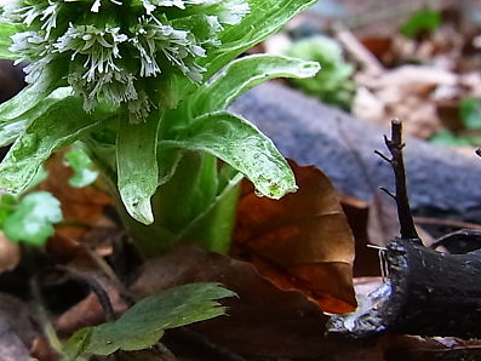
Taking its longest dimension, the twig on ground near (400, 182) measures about 0.018 m.
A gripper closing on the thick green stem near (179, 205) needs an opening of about 0.025 m.
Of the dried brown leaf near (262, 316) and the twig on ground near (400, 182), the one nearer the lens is the twig on ground.
